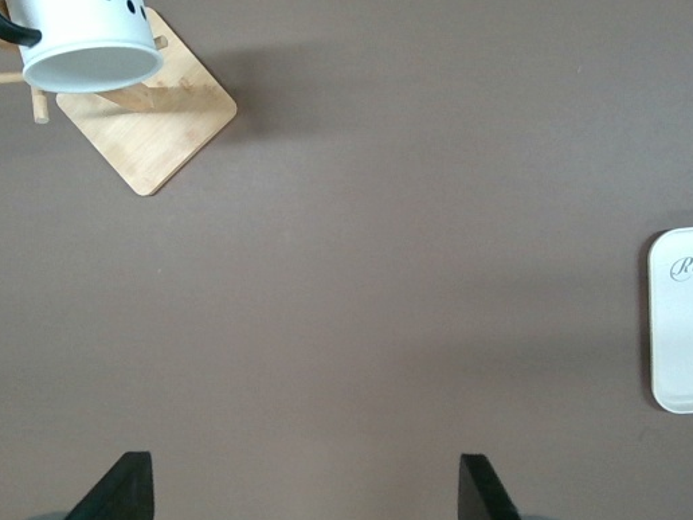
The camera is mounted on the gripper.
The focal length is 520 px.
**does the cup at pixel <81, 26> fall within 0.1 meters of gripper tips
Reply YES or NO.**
NO

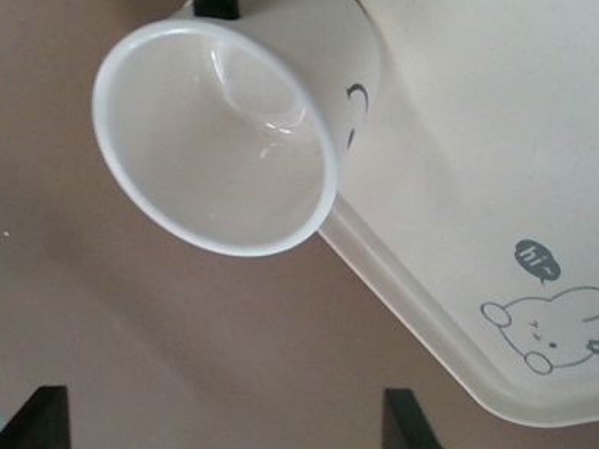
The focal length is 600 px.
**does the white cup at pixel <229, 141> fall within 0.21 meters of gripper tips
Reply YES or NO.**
YES

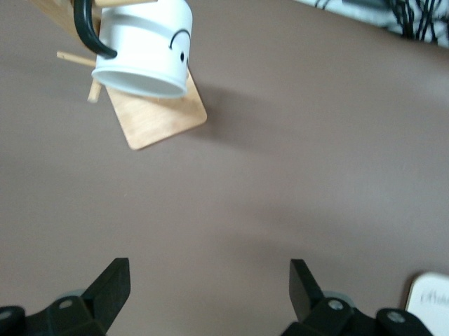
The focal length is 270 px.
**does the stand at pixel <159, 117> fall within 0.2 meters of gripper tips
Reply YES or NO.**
NO

